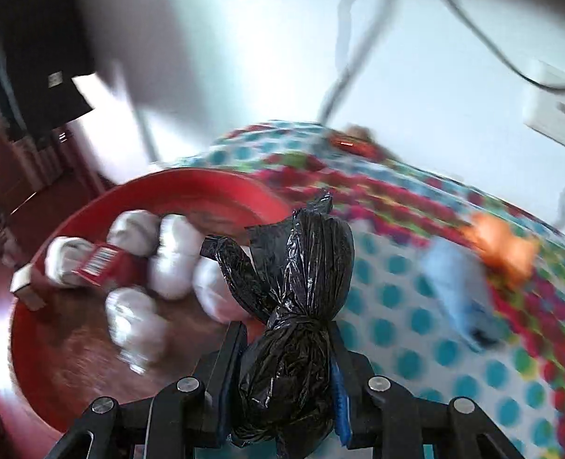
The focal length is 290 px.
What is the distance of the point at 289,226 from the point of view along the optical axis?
13.2 cm

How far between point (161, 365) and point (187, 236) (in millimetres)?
112

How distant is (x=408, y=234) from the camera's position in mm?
277

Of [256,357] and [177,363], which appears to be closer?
[256,357]

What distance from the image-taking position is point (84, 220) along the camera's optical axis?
1.023 feet

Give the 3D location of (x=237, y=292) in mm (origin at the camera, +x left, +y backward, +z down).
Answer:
(20, -125, 28)

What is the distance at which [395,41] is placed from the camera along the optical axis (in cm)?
28.4

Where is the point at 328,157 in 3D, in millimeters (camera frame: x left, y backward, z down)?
(-65, -397, -102)

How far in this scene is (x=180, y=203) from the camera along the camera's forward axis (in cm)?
35.0

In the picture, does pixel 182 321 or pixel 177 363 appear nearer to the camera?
pixel 177 363

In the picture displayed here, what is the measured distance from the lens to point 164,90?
65.0 cm

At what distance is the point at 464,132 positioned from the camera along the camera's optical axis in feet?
0.975

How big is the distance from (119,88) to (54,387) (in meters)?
0.965

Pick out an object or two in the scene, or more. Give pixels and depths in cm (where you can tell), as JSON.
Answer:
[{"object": "orange toy", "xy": [505, 247], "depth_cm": 20.7}, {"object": "red round tray", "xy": [49, 397]}, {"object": "knotted black plastic bag", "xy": [293, 309], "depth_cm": 10.6}, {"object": "dotted cloth", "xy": [448, 359], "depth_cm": 17.7}, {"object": "blue cloth", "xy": [458, 284], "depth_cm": 17.3}]

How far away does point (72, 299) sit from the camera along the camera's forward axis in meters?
0.248

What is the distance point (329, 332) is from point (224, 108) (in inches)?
22.12

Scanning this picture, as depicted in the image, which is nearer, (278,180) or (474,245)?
(474,245)

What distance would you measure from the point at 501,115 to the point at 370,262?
24.7 centimetres
